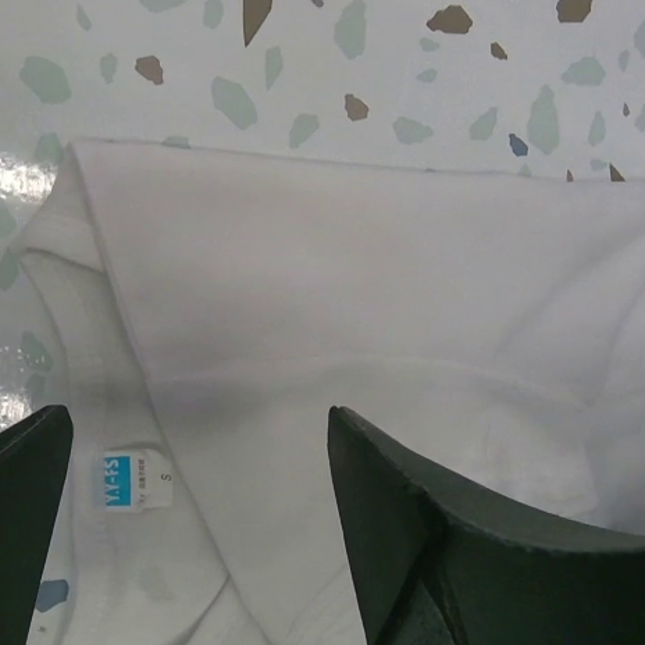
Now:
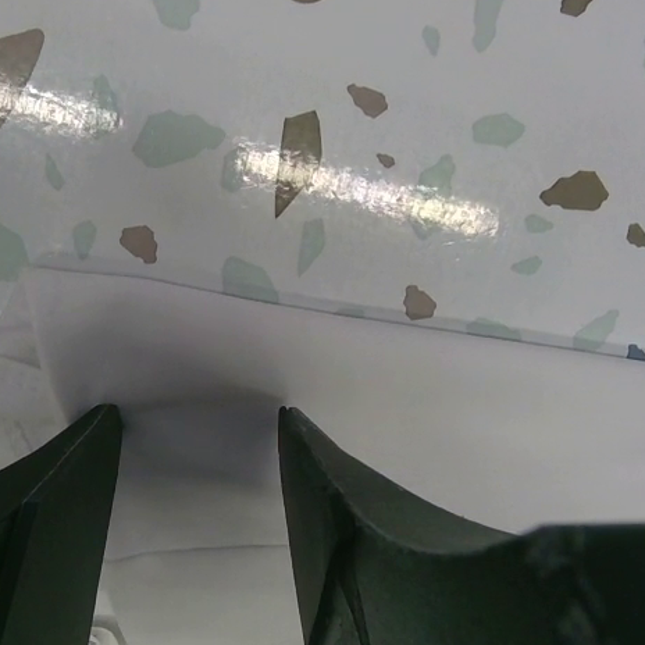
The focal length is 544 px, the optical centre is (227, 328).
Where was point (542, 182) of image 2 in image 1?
[427, 14]
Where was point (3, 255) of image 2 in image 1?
[49, 82]
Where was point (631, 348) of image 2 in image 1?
[511, 137]
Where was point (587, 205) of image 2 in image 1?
[459, 30]
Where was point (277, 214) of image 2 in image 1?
[246, 44]
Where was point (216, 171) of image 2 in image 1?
[199, 14]
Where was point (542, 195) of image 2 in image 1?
[428, 23]
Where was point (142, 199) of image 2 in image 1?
[149, 36]
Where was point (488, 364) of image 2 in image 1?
[413, 153]
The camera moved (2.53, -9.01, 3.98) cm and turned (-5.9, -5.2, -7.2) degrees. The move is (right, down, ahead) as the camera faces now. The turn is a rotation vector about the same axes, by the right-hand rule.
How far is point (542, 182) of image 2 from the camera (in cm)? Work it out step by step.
Same point in image 1: (427, 14)
Lens distortion: small
Without the rotation = (427, 14) rotated by (5.9, 5.2, 7.2) degrees = (548, -47)
Shift in y = -47 - 182 = -229 px
Pixels from centre = -47 - 328 = -375 px
Depth = (focal length * move down - pixels from centre * move ahead) / shift = (544 * (-9.01) - (-375) * 3.98) / (-229) = (-4901.44 - (-1492.5)) / (-229) = -3408.94 / (-229) = 14.9 cm
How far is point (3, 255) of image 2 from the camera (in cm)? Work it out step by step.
Same point in image 1: (49, 82)
Lens distortion: small
Without the rotation = (49, 82) rotated by (5.9, 5.2, 7.2) degrees = (130, -1)
Shift in y = -1 - 255 = -256 px
Pixels from centre = -1 - 328 = -329 px
Depth = (focal length * move down - pixels from centre * move ahead) / shift = (544 * (-9.01) - (-329) * 3.98) / (-256) = (-4901.44 - (-1309.42)) / (-256) = -3592.02 / (-256) = 14.0 cm
